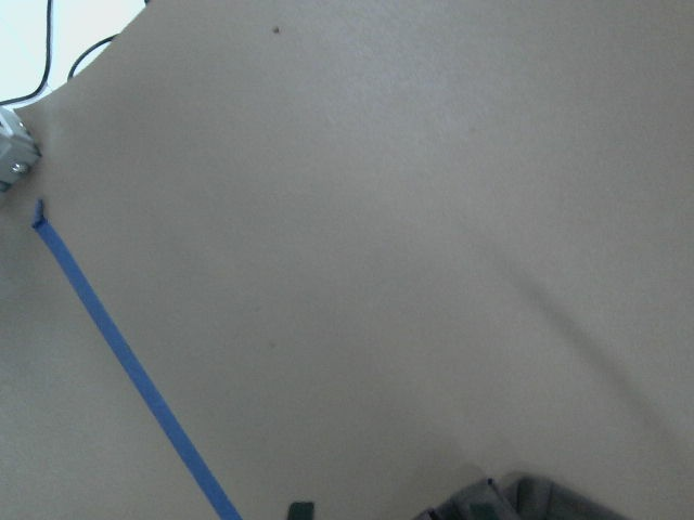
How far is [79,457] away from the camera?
287 mm

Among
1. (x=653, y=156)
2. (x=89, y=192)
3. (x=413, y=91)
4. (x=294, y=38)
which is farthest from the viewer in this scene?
(x=89, y=192)

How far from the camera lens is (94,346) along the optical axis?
293 millimetres

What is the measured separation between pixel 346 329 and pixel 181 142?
5.76 inches

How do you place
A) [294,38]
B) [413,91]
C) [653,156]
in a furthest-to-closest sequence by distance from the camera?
1. [294,38]
2. [413,91]
3. [653,156]

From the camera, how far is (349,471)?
0.25m

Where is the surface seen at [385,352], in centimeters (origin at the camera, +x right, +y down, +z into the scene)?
(1.9, 4.7, 25.1)

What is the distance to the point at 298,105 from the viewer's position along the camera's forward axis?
0.28 m

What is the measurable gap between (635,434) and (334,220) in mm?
172

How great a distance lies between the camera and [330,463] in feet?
0.83

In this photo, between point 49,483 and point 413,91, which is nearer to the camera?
point 413,91

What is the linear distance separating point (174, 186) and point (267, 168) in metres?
0.06

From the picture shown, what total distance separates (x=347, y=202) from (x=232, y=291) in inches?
3.16

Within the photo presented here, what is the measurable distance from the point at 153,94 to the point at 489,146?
20.1cm

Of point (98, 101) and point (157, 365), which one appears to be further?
point (98, 101)

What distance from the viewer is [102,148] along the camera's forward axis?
1.009 ft

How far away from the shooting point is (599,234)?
9.16 inches

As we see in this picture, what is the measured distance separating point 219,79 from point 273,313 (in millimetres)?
142

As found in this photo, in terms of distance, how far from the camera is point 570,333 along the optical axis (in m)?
0.23

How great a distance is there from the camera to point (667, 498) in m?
0.21

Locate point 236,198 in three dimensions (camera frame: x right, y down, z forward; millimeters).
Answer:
(-62, -33, 281)

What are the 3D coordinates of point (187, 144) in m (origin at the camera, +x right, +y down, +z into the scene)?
(-0.094, -0.066, 0.291)

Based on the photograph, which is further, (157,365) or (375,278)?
(157,365)
